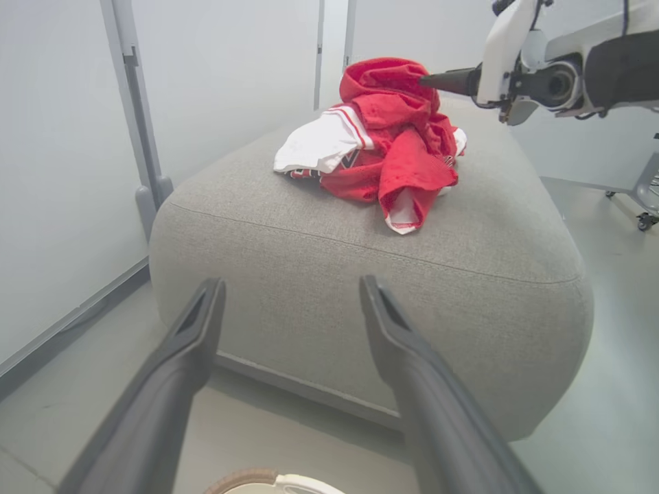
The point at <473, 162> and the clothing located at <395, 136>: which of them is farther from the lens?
the point at <473, 162>
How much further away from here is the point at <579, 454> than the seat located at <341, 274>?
15.8 centimetres
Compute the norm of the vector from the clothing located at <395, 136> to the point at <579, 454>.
54.0 centimetres
